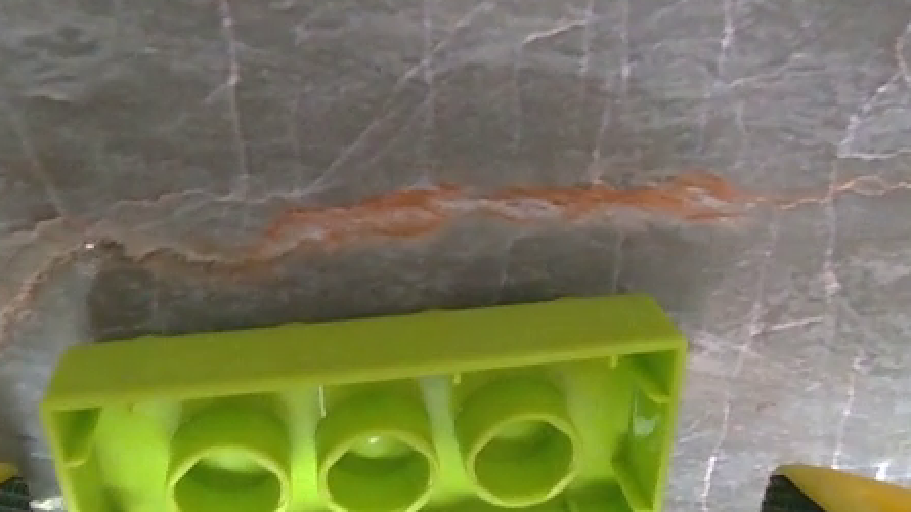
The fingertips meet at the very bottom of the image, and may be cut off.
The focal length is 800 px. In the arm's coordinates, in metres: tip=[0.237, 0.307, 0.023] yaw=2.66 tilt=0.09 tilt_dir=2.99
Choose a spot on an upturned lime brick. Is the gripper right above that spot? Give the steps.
Upturned lime brick: pixel (367, 459)
Where the gripper would land: (394, 501)
Gap right in the picture ~ -0.002 m
Gap up in the picture ~ 0.007 m
Picture right, in the arm's axes = (cos(yaw), sin(yaw)) = (cos(2.66), sin(2.66)) = (-0.886, 0.463)
Picture up, in the arm's axes = (-sin(yaw), cos(yaw)) = (-0.463, -0.886)
Move = gap right * picture right + gap up * picture up = -0.002 * (-0.886, 0.463) + 0.007 * (-0.463, -0.886) = (-0.001, -0.007) m
Target = tip + move = (0.237, 0.307) + (-0.001, -0.007) = (0.236, 0.300) m
Distance to move = sqrt((-0.001)**2 + (-0.007)**2) = 0.007 m
Lined up (within 0.02 m)? 0.007 < 0.02, so yes
